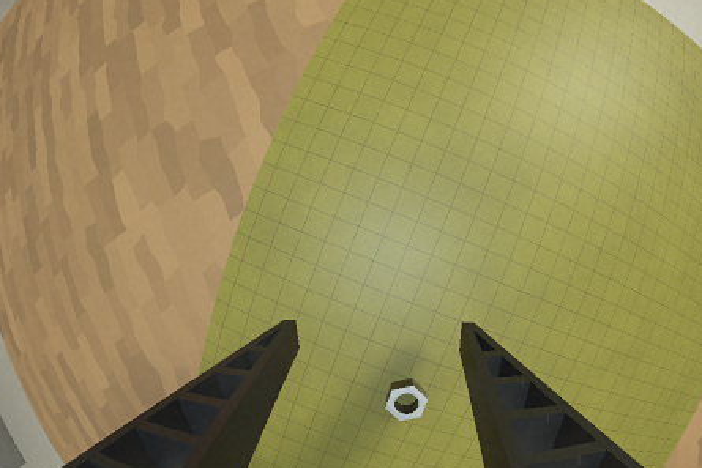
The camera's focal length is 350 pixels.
Compared with the fingertips, the nut sits off to the side by 10 mm right.
The gap between the jaw tips and point 489,7 is about 162 mm.
Ignoring sideways offset, the nut is ahead of the fingertips along the approach axis by 9 mm.
